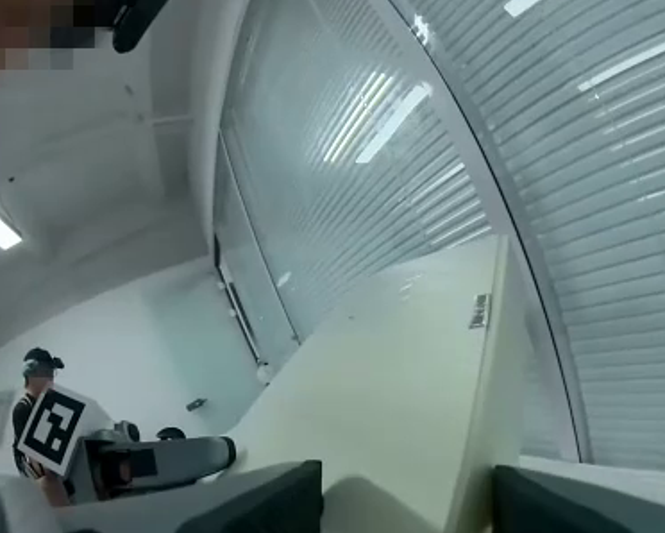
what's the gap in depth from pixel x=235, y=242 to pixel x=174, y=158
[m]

1.111 m

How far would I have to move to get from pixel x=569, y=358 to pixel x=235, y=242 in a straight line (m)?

1.831 m

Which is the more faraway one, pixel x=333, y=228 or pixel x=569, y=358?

Pixel x=333, y=228

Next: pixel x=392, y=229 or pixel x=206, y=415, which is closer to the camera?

Pixel x=392, y=229

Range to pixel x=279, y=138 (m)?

0.897 m

